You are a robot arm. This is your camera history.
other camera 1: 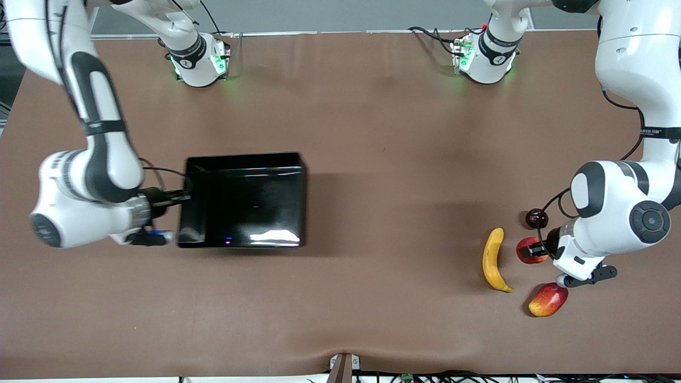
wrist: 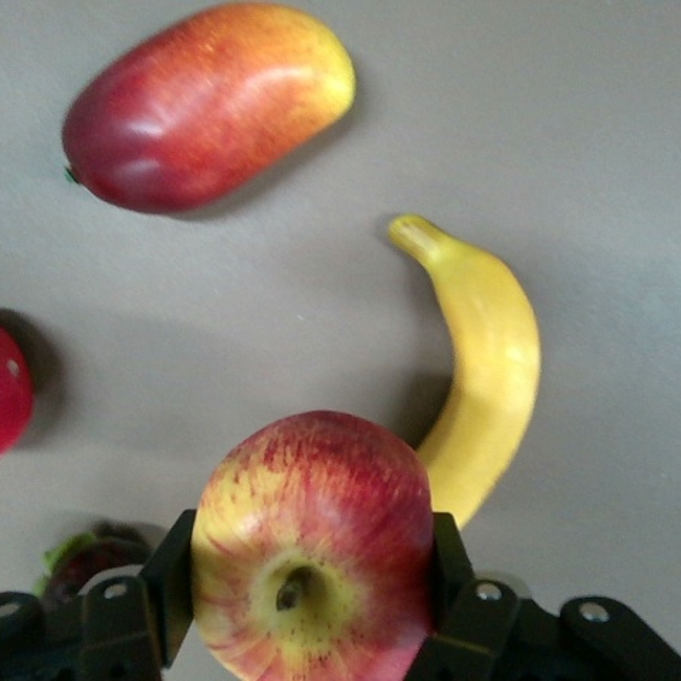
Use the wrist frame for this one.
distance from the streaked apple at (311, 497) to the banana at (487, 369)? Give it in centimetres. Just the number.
13.4

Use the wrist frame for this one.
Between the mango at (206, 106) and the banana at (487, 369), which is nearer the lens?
mango

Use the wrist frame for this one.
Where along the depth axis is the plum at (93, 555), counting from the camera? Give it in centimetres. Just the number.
26.1

